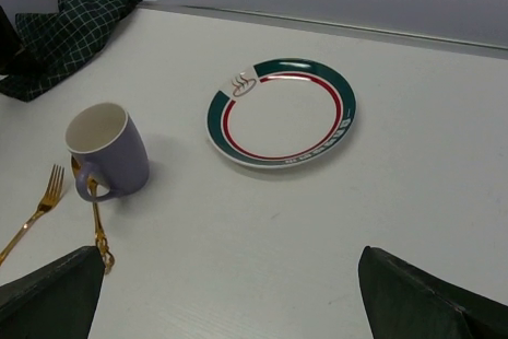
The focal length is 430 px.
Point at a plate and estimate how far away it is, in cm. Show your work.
Position in the image: (283, 110)
Endpoints: (208, 113), (354, 113)
Size in the image = 354 - 208 = 146 px
Real size ~ 19.5 cm
Distance from the camera = focal length * real size / size in the image = 430 * 19.5 / 146 = 57.4 cm
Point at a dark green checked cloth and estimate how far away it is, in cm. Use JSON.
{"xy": [62, 39], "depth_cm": 75.2}
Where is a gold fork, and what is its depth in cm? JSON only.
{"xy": [52, 193], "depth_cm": 58.8}
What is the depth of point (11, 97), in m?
0.745
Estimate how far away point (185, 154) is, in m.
0.583
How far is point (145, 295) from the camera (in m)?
0.475
